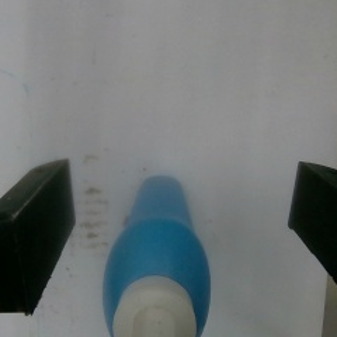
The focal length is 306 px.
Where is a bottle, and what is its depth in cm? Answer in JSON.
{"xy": [156, 274], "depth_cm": 12.5}
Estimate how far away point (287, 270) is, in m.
0.303
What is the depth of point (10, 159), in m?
0.302
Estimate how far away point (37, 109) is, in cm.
29.5
